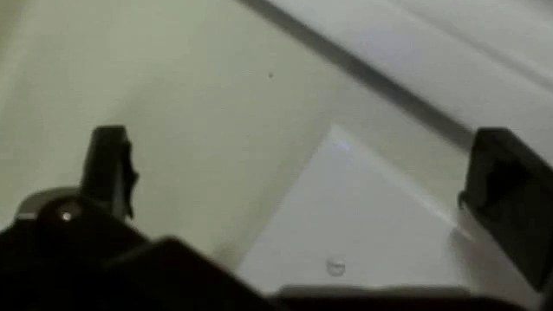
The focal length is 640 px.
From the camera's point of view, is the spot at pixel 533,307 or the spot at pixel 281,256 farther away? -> the spot at pixel 281,256
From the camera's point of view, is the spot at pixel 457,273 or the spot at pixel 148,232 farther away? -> the spot at pixel 148,232
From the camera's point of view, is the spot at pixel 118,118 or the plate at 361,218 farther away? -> the spot at pixel 118,118
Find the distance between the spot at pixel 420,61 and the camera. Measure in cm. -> 21.1 cm
